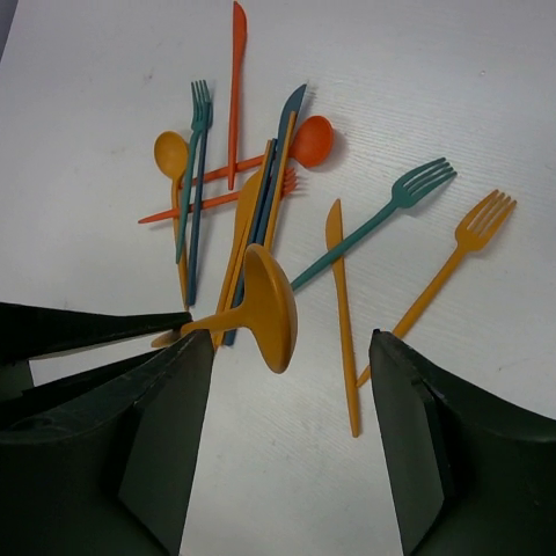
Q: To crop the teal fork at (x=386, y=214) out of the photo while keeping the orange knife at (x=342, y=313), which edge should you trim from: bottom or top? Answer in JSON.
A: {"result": "top"}
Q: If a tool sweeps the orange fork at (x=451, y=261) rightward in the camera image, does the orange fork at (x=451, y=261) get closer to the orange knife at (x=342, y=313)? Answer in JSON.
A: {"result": "no"}
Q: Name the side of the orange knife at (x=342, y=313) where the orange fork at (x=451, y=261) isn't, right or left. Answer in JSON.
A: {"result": "left"}
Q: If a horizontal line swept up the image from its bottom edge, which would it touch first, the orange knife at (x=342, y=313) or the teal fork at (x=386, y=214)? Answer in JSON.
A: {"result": "the orange knife"}
